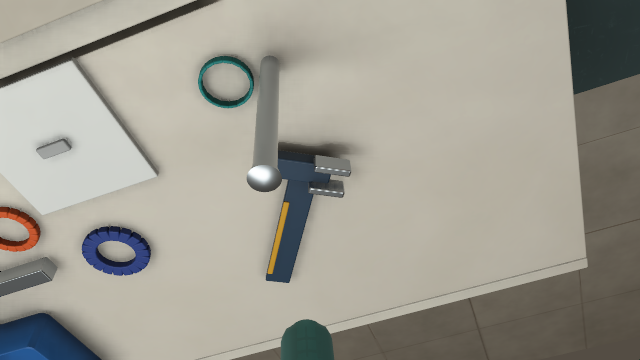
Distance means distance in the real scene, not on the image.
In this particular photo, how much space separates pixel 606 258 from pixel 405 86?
1554mm

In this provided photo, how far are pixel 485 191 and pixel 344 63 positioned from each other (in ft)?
0.69

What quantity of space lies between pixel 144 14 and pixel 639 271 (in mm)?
1858

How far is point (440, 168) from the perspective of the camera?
53.7 cm

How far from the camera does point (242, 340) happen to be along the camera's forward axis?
2.317ft

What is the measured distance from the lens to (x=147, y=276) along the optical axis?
2.029ft

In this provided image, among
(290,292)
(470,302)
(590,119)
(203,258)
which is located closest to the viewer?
(203,258)

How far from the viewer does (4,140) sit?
1.588ft

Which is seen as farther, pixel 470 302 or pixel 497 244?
pixel 470 302

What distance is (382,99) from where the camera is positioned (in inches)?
19.02

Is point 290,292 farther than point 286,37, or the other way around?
point 290,292

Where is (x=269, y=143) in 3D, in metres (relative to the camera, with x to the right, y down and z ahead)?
(-0.033, -0.024, 0.357)

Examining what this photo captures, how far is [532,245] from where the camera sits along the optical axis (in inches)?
24.22

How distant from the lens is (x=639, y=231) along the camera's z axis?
166.8 cm

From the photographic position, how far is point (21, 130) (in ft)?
1.57

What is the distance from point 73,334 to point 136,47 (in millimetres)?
416

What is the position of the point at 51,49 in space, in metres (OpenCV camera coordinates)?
(-0.216, -0.105, 0.439)

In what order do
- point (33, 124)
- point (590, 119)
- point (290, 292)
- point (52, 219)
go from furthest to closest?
point (590, 119), point (290, 292), point (52, 219), point (33, 124)

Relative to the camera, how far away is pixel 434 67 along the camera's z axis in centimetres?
46.5

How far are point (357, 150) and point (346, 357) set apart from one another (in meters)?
1.67

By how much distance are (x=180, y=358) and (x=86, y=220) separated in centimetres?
26.2

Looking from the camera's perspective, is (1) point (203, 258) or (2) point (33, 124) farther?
(1) point (203, 258)

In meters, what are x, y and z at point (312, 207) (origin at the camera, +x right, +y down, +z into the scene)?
(-0.008, 0.028, 0.562)
